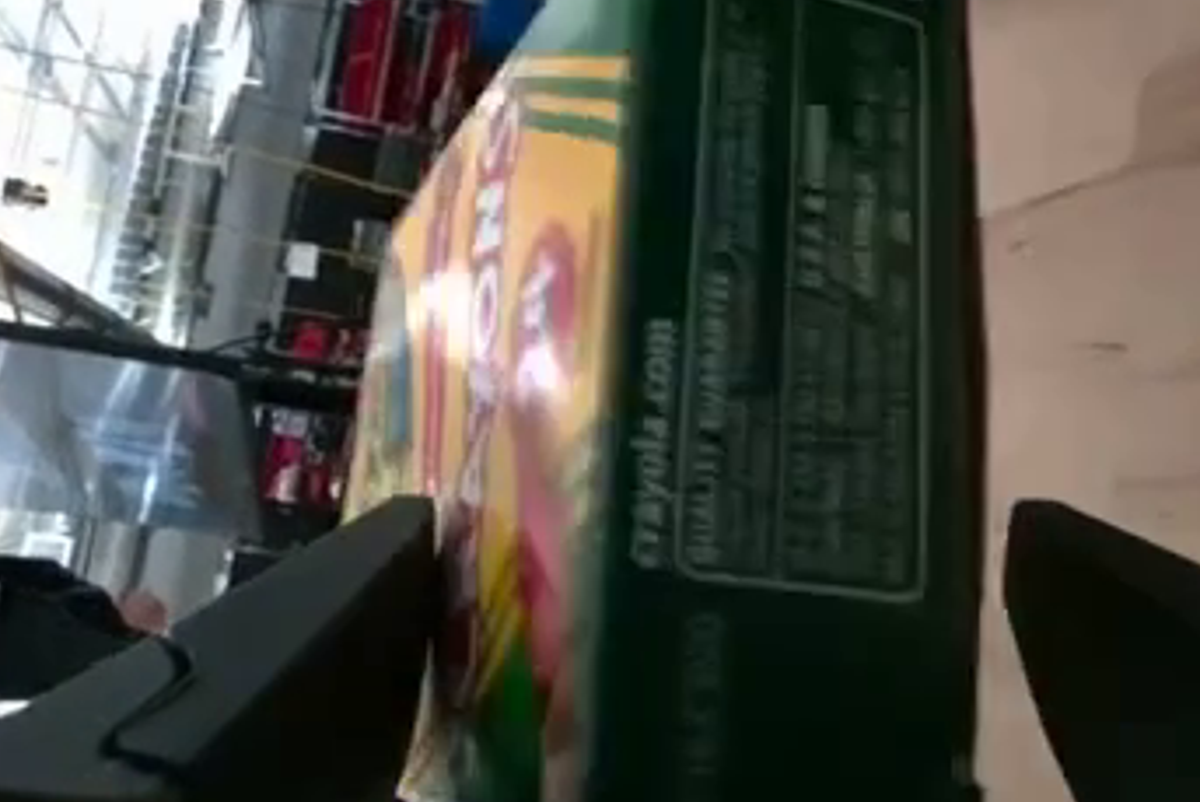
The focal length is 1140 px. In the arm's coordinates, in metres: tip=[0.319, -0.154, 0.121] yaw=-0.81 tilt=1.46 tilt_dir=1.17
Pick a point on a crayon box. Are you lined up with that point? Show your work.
Crayon box: at (701, 379)
Where the gripper would land if lowered straight down: (724, 540)
Error right in the image ~ 0.029 m (measured in the arm's xy plane; from this camera angle, the point appears left of the landing spot)
Error up in the image ~ -0.008 m (measured in the arm's xy plane; from this camera angle, the point appears above the landing spot)
Image right, in the arm's axes = (cos(yaw), sin(yaw)) = (cos(-0.81), sin(-0.81)) = (0.689, -0.724)
Image up, in the arm's axes = (-sin(yaw), cos(yaw)) = (0.724, 0.689)
Move = error right * image right + error up * image up = 0.029 * (0.689, -0.724) + (-0.008) * (0.724, 0.689) = (0.014, -0.027) m
New position = tip + move = (0.319, -0.154) + (0.014, -0.027) = (0.333, -0.181) m
Distance to move = sqrt(0.014**2 + (-0.027)**2) = 0.030 m
Lined up (within 0.02 m)? 0.030 >= 0.02, so no
